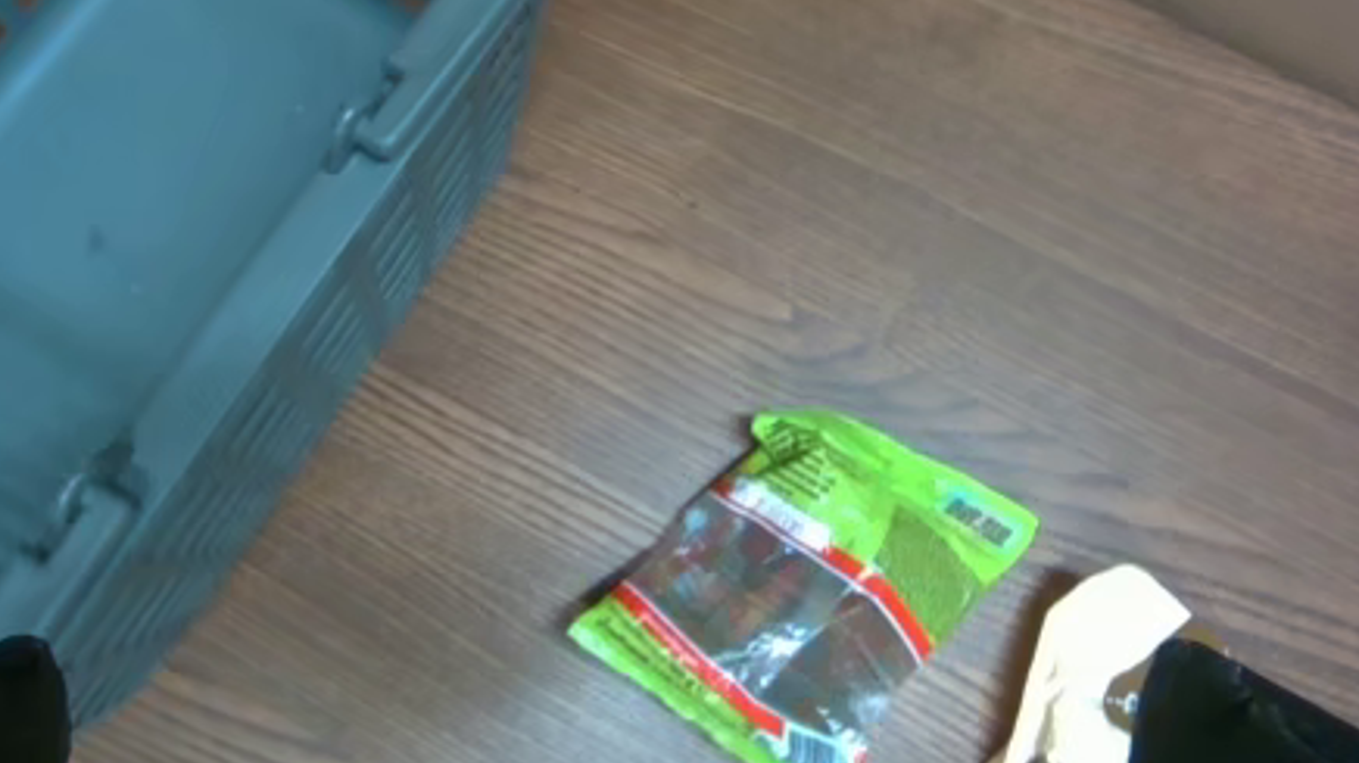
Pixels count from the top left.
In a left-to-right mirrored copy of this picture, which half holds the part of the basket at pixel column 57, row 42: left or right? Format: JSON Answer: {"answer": "right"}
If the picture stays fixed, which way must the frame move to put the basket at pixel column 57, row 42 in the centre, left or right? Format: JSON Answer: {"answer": "left"}
